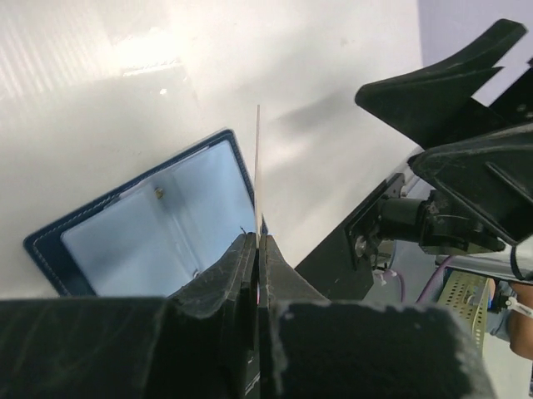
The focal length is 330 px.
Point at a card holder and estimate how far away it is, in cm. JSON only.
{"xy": [143, 238], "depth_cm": 20.7}
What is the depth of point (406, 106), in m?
0.236
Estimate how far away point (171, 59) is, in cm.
22.4
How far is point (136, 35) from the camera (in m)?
0.205
